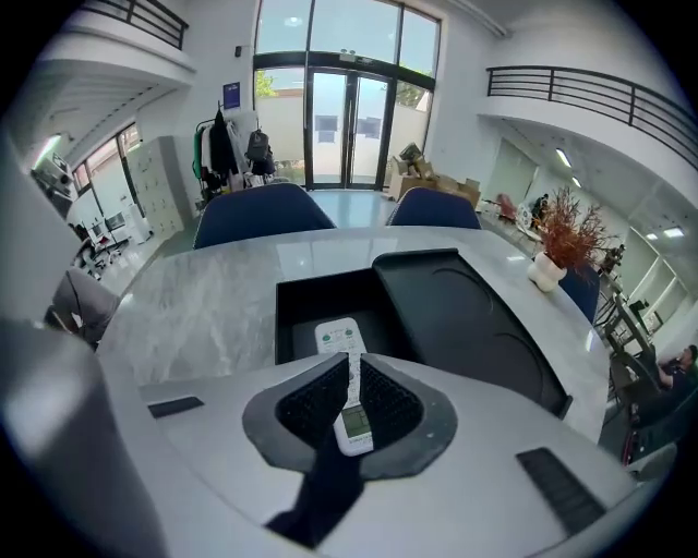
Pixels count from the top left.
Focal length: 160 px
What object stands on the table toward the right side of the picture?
A white vase with reddish-brown dried foliage.
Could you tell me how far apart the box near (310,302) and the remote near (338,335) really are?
~0.06 metres
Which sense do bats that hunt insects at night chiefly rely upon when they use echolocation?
Bats chiefly rely upon their sense of hearing when they use echolocation.
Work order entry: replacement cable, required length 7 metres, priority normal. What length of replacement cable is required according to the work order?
The required length of replacement cable is 7 metres.
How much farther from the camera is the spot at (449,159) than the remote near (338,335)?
~2.66 metres
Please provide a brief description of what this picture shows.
A gripper holds a white remote control over a black box on a marble-patterned table in a bright, high-ceilinged room with glass doors.
